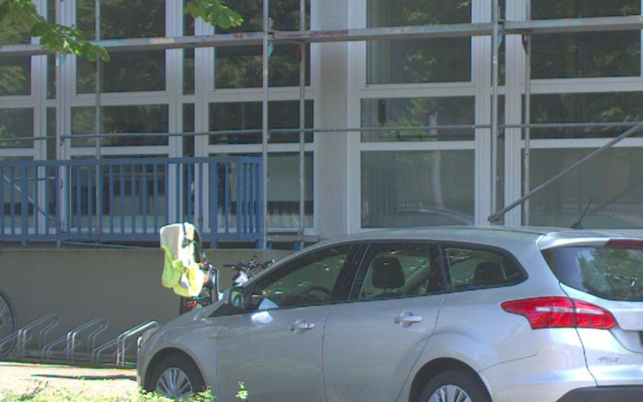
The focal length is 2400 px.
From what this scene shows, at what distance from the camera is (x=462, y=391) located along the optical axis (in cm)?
1418

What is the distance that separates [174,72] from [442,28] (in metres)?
7.91

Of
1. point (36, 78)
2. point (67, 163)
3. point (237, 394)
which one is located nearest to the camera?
point (237, 394)

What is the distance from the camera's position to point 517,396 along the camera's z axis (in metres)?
13.9

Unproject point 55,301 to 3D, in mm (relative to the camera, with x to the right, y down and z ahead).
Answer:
(-2737, 1024, 24649)

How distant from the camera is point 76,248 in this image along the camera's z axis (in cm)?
2664

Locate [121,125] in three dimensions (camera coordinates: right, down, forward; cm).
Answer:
(-218, -81, 2622)

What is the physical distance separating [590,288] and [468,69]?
12.8 metres

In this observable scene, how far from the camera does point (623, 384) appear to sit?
540 inches

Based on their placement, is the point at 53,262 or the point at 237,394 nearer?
the point at 237,394

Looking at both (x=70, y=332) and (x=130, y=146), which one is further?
(x=130, y=146)

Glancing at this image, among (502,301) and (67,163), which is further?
(67,163)

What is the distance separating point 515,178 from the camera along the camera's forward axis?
2281cm

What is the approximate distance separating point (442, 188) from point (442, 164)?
27cm

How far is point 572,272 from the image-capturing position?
14.1 meters

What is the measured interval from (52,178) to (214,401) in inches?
539

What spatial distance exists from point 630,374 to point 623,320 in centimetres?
31

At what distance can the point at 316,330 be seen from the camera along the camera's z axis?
1517 centimetres

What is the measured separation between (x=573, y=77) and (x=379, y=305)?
14618mm

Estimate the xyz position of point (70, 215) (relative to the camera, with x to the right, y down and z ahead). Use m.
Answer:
(-2.59, 0.15, 24.79)

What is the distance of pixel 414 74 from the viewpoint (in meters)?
25.8

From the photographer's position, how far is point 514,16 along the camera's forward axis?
2294 cm

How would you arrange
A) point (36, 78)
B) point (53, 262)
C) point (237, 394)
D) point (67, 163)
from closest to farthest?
point (237, 394) < point (53, 262) < point (67, 163) < point (36, 78)
